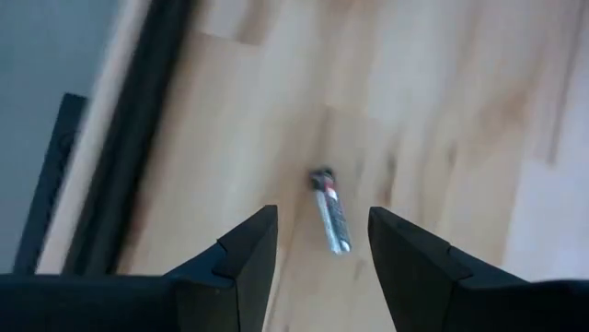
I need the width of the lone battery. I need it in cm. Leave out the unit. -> 1.4
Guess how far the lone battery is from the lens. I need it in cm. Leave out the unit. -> 18.1
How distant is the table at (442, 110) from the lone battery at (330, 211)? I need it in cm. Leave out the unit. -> 9.9
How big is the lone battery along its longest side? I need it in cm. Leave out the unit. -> 5.2
